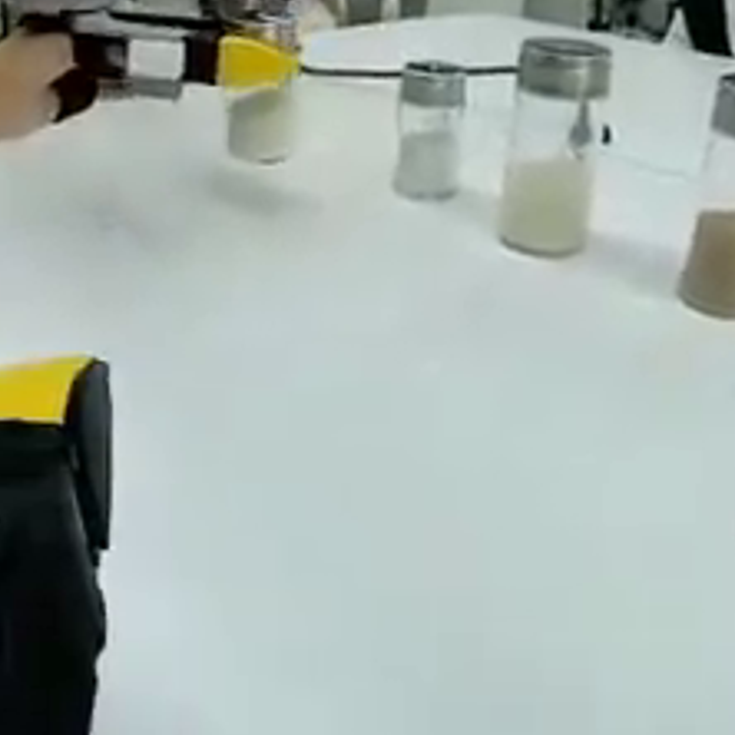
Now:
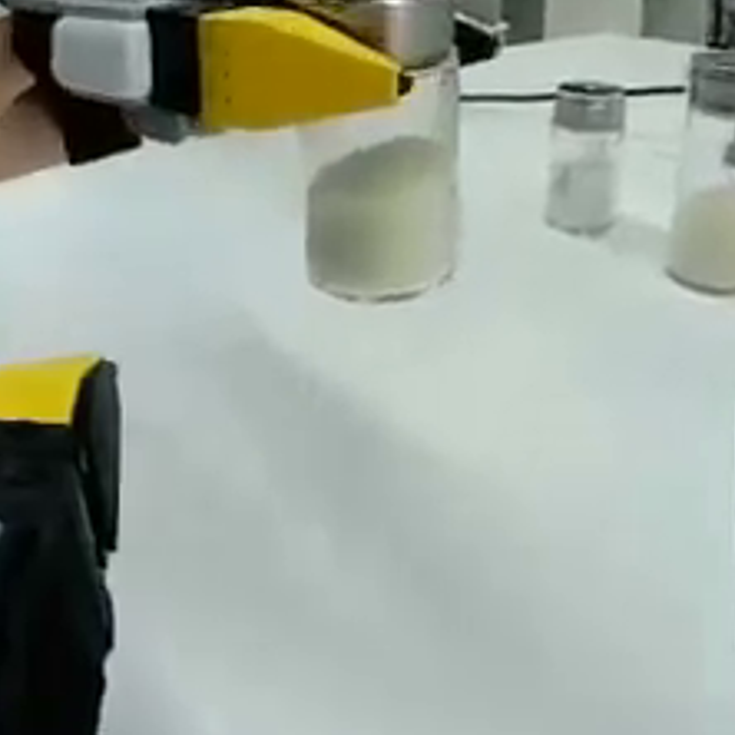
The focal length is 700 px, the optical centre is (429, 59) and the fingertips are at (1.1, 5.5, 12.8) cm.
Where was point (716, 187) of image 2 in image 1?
[542, 160]
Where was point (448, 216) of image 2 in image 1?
[297, 180]
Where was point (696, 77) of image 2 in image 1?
[524, 60]
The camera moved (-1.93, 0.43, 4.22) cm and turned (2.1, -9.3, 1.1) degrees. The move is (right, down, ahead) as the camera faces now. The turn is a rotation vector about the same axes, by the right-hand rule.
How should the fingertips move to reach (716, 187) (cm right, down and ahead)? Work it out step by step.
Same point in image 1: (542, 160)
Lens distortion: too large to triangulate
Depth by eye ≈ 32.8 cm
Right of the camera ≈ 14.5 cm
Down from the camera ≈ 6.5 cm
Offset = (right, down, depth) − fingertips = (14.5, 6.5, 32.8) − (1.1, 5.5, 12.8) = (13.4, 1.0, 20.0) cm
Is that point where the fingertips would close? no
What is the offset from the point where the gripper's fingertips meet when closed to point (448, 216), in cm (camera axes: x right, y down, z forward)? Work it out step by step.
Same point in image 1: (297, 180)
Lens distortion: too large to triangulate
Depth by eye ≈ 18.5 cm
Right of the camera = (x − centre x) × depth / focal length = (448 − 429) × 18.5 / 700 = 0.5 cm
Down from the camera = (y − centre y) × depth / focal length = (216 − 59) × 18.5 / 700 = 4.1 cm
Offset = (right, down, depth) − fingertips = (0.5, 4.1, 18.5) − (1.1, 5.5, 12.8) = (-0.6, -1.4, 5.7) cm
Is that point where the fingertips would close? no
